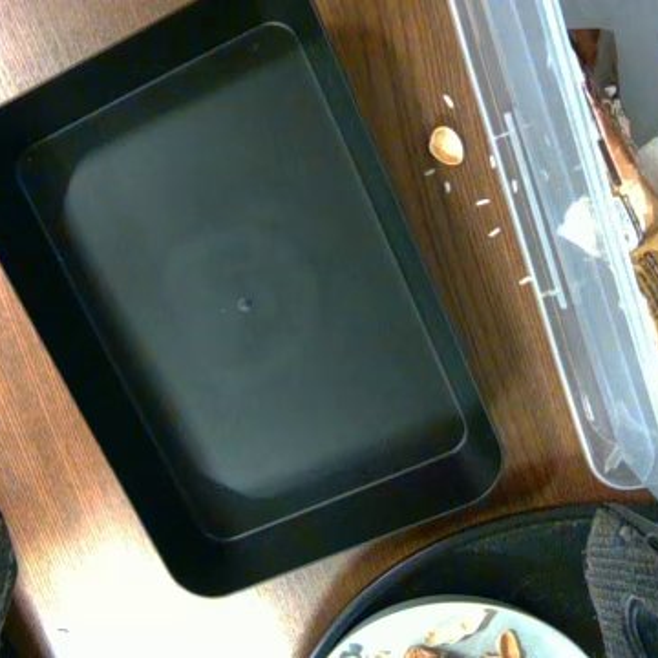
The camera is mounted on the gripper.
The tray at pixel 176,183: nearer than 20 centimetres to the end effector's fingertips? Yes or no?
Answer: no
